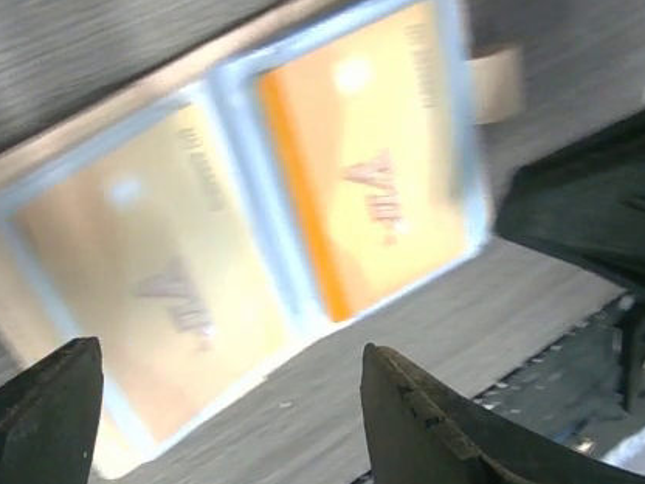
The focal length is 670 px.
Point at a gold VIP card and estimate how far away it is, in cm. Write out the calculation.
Location: (137, 236)
Endpoints: (80, 330), (250, 227)
Size in the image = √((250 − 80)² + (330 − 227)²) = 199 px
True size ≈ 5.4 cm
Distance from the camera = focal length × true size / size in the image = 670 × 5.4 / 199 = 18.2 cm
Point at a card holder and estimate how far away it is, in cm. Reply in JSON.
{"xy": [348, 96], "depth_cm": 18.4}
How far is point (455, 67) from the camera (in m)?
0.20
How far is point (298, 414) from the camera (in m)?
0.24
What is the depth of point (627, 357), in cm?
33.3
